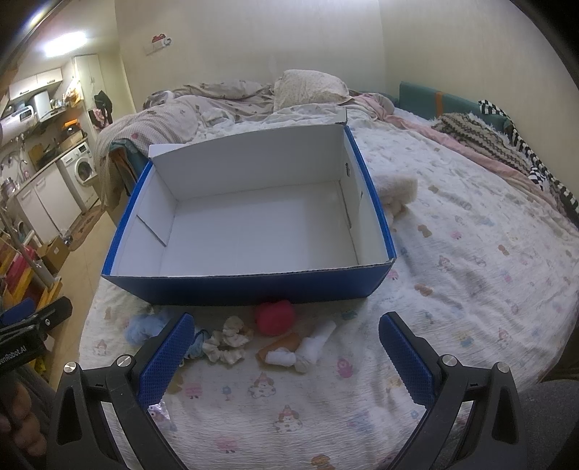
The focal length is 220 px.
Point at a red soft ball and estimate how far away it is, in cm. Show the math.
Pixel: (274, 316)
Opposite edges: (255, 321), (295, 315)
Span in pixels = √((295 - 255)² + (321 - 315)²) = 40 px
Real span ≈ 4.7 cm
Depth = focal length × real span / span in pixels = 220 × 4.7 / 40 = 25.9 cm
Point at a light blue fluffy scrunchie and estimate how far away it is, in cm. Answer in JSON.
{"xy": [144, 325], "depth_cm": 21.9}
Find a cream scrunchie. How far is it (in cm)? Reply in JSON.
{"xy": [226, 340], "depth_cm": 22.8}
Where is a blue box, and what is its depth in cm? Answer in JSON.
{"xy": [253, 285], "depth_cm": 21.0}
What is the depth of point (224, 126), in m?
0.994
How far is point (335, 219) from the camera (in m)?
0.345
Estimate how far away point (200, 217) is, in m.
0.384
